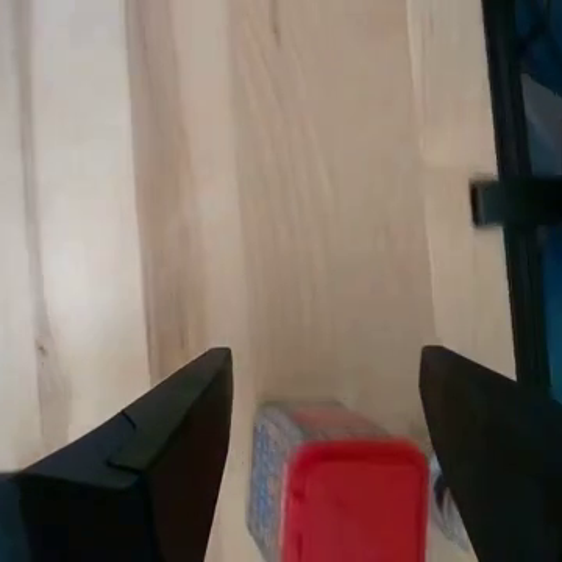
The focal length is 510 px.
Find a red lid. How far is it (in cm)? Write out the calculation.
Pixel: (356, 481)
Edges: (284, 501), (426, 501)
Span in the image = 426 - 284 = 142 px
True span ~ 4.6 cm
Distance = focal length * true span / span in the image = 510 * 4.6 / 142 = 16.5 cm
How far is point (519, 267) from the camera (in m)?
0.263
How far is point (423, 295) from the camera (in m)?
0.253
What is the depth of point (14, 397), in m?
0.213
